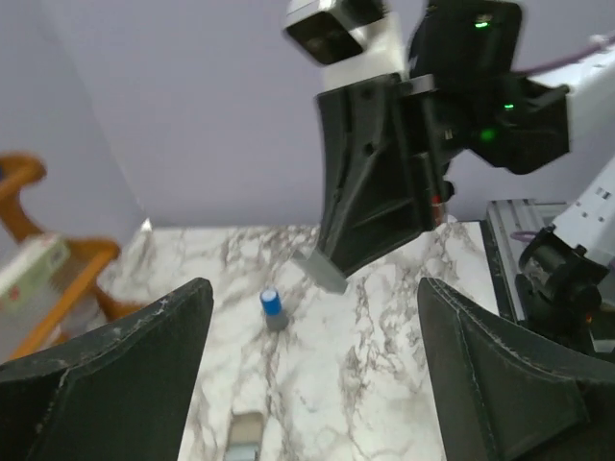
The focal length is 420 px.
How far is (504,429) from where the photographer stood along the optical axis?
0.075 meters

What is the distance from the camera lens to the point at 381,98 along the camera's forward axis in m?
0.237

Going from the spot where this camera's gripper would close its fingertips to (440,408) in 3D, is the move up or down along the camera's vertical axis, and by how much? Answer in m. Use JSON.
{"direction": "down", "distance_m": 0.031}

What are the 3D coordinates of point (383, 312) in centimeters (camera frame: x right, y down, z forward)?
(11.7, 12.5, 62.6)

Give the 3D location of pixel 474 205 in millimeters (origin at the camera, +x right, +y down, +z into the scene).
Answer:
(331, -51, 803)

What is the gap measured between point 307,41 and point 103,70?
66.2 cm

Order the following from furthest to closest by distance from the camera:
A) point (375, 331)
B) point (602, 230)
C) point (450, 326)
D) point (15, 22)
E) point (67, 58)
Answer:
1. point (67, 58)
2. point (15, 22)
3. point (375, 331)
4. point (602, 230)
5. point (450, 326)

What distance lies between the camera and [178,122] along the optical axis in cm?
81.8

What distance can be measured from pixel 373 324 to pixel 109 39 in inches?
25.98

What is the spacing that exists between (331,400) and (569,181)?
1.937 ft

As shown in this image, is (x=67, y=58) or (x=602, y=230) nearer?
(x=602, y=230)

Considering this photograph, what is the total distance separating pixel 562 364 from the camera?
0.069 metres

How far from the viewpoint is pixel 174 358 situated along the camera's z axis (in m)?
0.114

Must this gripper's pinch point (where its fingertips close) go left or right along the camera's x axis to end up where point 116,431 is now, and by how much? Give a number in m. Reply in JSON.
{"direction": "left", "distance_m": 0.041}

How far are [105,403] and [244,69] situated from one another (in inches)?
28.61

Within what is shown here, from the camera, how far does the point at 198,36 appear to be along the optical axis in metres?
0.713

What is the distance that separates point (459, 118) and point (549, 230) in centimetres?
25.7

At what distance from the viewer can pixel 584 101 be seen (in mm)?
321

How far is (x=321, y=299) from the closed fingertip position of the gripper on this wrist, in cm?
53.2

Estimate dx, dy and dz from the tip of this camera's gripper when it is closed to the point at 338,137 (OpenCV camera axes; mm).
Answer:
(16, -77, 107)

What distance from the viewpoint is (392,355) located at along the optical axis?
55.9cm

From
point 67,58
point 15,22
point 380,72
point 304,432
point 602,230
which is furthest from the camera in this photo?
point 67,58

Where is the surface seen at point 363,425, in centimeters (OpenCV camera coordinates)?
(6.8, 23.3, 48.8)

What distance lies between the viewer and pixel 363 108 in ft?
0.803

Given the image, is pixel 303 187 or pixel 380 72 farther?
pixel 303 187

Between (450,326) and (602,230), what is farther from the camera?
(602,230)
